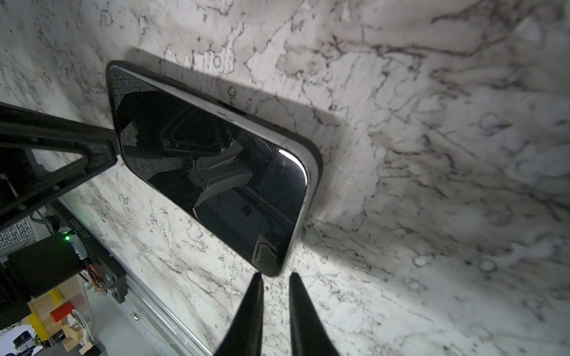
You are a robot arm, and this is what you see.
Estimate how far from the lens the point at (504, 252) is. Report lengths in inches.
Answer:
2.7 in
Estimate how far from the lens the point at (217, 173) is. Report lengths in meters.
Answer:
0.105 m
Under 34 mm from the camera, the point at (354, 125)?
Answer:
no
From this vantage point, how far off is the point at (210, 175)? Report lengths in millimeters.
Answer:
108 mm
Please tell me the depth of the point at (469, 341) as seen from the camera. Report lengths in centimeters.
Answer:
8.4 cm
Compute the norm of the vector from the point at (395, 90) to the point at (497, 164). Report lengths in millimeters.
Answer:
39 mm
